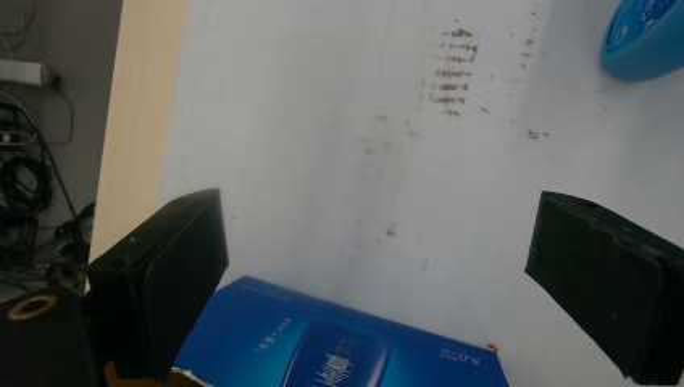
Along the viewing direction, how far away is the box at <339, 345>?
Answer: 258 mm
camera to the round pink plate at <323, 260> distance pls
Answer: I can't find the round pink plate in this picture.
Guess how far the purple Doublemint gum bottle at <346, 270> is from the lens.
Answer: I don't see any purple Doublemint gum bottle in this image.
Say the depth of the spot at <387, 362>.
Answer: 252 mm
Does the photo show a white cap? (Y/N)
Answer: N
